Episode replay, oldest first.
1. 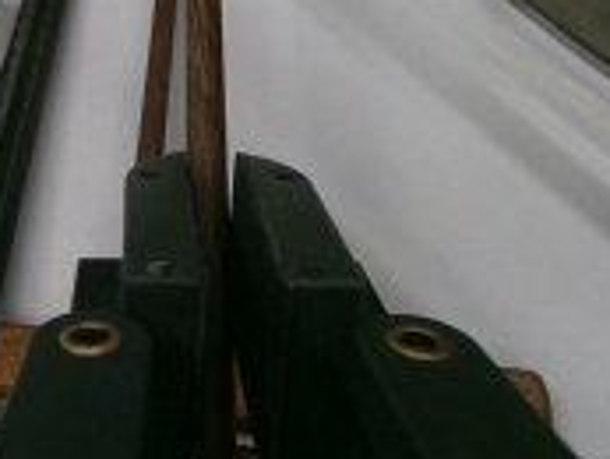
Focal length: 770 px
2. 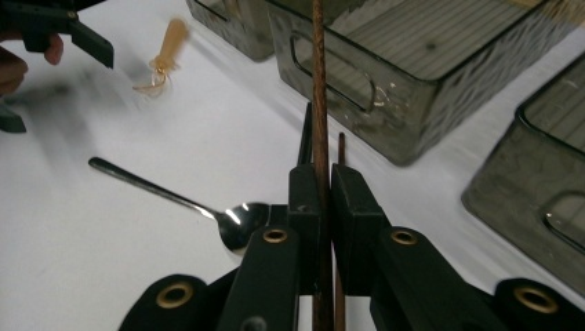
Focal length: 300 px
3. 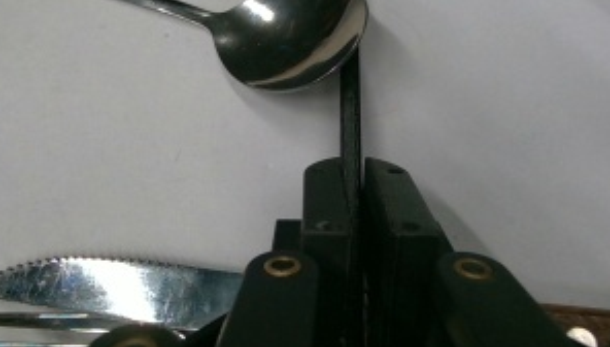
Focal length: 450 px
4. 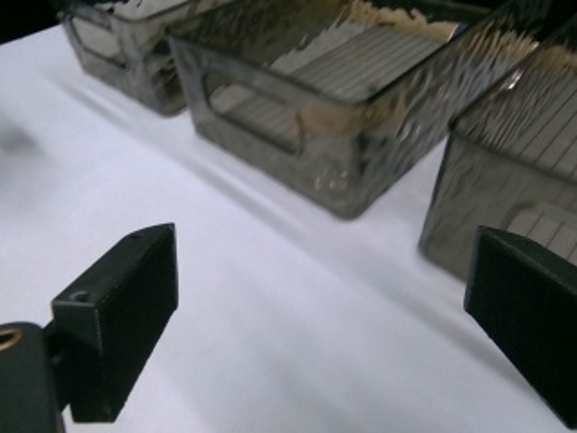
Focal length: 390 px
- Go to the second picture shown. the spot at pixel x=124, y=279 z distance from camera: 18.9 cm.
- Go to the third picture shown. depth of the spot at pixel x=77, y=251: 11.8 cm.
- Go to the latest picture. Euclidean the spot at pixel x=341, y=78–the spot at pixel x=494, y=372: 25.6 cm.
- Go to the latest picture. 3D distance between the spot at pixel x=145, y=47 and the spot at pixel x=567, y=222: 27.0 cm.
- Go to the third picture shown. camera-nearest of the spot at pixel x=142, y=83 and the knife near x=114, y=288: The knife near x=114, y=288.
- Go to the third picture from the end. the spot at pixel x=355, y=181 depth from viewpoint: 8.8 cm.
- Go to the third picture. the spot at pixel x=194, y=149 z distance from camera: 12.4 cm.
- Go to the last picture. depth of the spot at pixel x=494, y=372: 16.3 cm.
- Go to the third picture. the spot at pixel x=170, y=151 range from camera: 12.5 cm.
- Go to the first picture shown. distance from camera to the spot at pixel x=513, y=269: 16.3 cm.
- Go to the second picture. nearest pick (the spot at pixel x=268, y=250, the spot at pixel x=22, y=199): The spot at pixel x=268, y=250.
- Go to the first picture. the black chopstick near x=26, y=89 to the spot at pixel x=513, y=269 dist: 10.6 cm.
